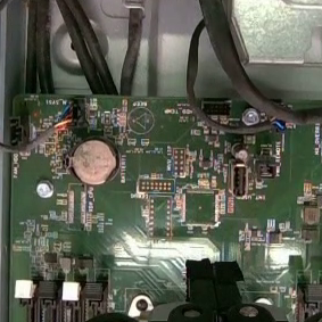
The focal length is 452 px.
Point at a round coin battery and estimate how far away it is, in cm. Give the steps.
Position in the image: (91, 162)
Opposite edges: (71, 162), (117, 162)
Size in the image = 117 − 71 = 46 px
Actual size ≈ 2.2 cm
Depth = focal length × actual size ÷ size in the image = 452 × 2.2 ÷ 46 = 21.6 cm
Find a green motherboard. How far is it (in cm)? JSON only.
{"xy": [163, 201], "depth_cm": 20.8}
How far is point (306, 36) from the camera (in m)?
0.125
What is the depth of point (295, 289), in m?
0.206
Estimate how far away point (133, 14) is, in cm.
22.1
